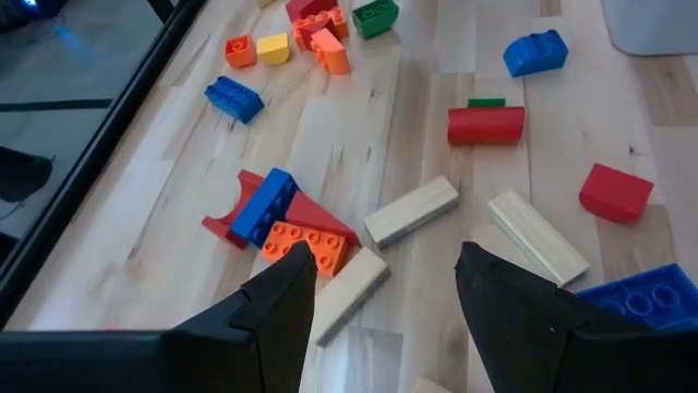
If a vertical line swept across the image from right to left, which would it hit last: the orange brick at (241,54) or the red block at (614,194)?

The orange brick.

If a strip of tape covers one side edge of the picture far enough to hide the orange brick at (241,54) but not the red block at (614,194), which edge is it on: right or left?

Left.

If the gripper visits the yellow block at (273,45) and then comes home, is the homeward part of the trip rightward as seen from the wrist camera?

Yes.

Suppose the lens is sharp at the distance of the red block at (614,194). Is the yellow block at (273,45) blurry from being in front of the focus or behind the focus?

Behind the focus.

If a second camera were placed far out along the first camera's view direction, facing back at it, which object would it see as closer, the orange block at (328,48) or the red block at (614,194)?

The orange block.

